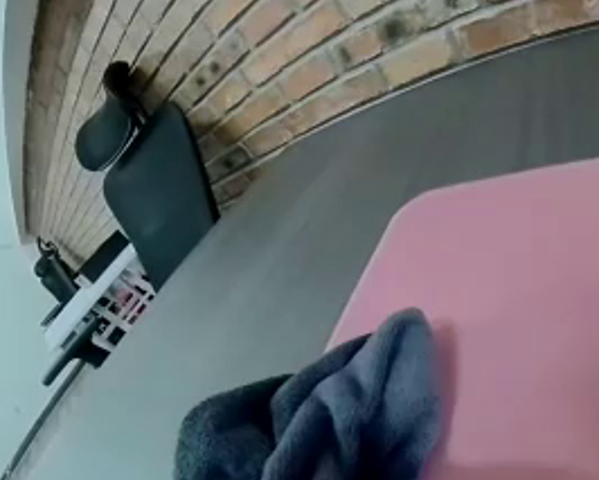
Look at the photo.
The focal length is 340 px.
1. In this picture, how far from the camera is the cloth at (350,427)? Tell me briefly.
Its depth is about 9.8 centimetres.
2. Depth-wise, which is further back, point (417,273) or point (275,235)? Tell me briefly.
Point (275,235).
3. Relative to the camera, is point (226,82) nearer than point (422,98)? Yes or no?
No.
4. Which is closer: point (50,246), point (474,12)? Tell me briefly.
Point (474,12) sits closer.
